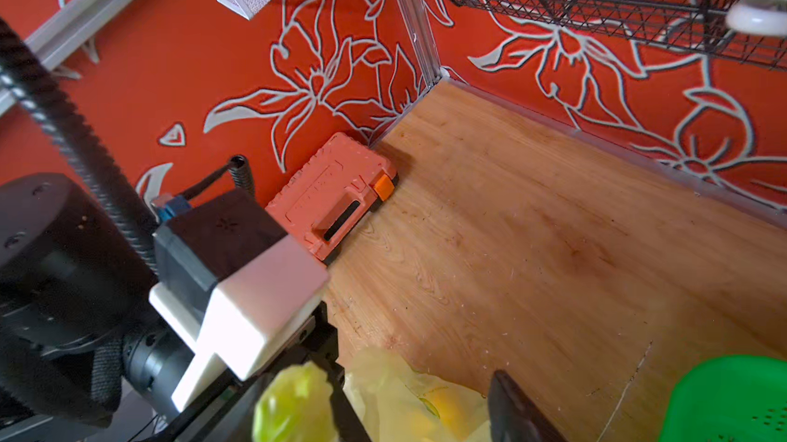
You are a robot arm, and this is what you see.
What's the planar correction from the current tool axis to the green perforated basket at <749, 439>? I need it in m. Use a full sentence. In its own frame, the gripper should go toward the green perforated basket at <749, 439> by 0.332 m right and 0.214 m down.
how far do the fingers have to go forward to get to the green perforated basket at <749, 439>
I need it in m. Use a full sentence. In the gripper's forward direction, the gap from the tips to the green perforated basket at <749, 439> measures 0.109 m.
Say whether the plastic bag at <293, 425> is left of the gripper. Write 1 for yes and 0 for no. 1
